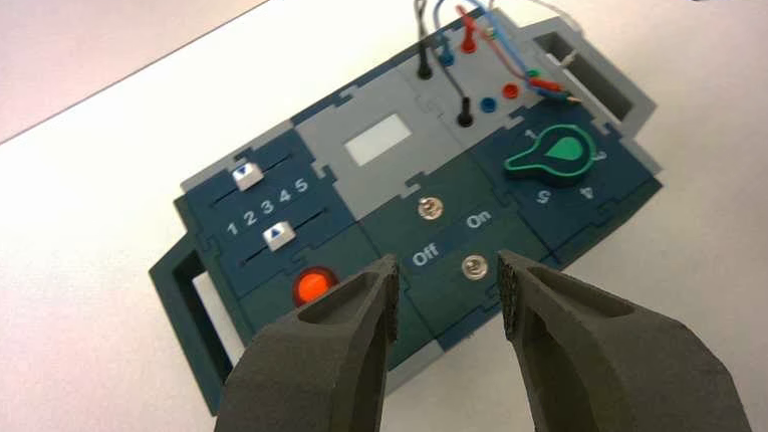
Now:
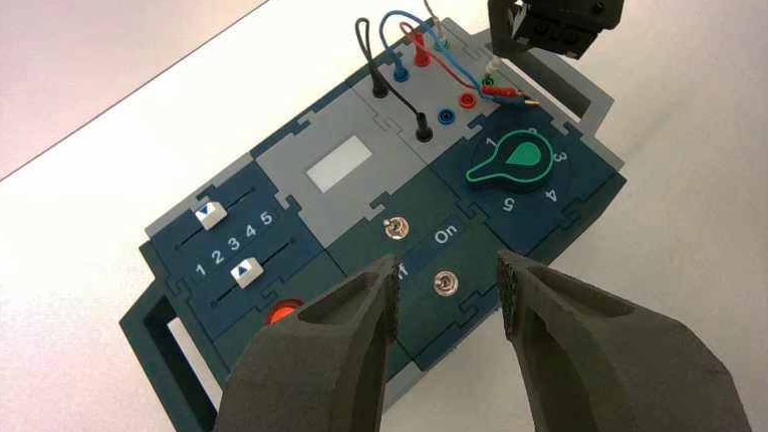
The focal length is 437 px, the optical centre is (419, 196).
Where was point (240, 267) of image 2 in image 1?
[273, 230]
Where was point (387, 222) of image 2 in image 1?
[422, 201]
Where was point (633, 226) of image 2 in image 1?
[659, 234]
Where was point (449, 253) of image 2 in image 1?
[480, 238]
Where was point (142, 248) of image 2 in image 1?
[176, 202]
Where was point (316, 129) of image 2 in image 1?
[358, 103]
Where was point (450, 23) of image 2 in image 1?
[500, 14]
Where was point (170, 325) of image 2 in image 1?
[196, 280]
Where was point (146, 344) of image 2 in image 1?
[173, 295]
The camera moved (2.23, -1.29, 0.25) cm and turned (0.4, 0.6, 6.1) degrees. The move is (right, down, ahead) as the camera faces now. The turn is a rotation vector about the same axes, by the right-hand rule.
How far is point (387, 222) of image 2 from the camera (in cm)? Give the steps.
Match in image 1: (422, 201)
Lens distortion: small
With the camera's turn undone = (422, 201) rotated by (-0.4, -0.6, -6.1) degrees = (418, 204)
Parallax in x = 418 - 387 = 31 px
Pixels from centre = 418 - 419 = -1 px
Depth = (focal length * move right - pixels from centre * move ahead) / parallax = (437 * 2.23 - (-1) * 0.25) / 31 = (974.51 - (-0.25)) / 31 = 974.76 / 31 = 31.4 cm
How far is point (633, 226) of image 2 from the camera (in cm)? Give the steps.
Match in image 1: (659, 234)
Lens distortion: small
With the camera's turn undone = (659, 234) rotated by (-0.4, -0.6, -6.1) degrees = (656, 211)
Parallax in x = 656 - 633 = 23 px
Pixels from centre = 656 - 419 = 237 px
Depth = (focal length * move right - pixels from centre * move ahead) / parallax = (437 * 2.23 - 237 * 0.25) / 23 = (974.51 - 59.25) / 23 = 915.26 / 23 = 39.8 cm
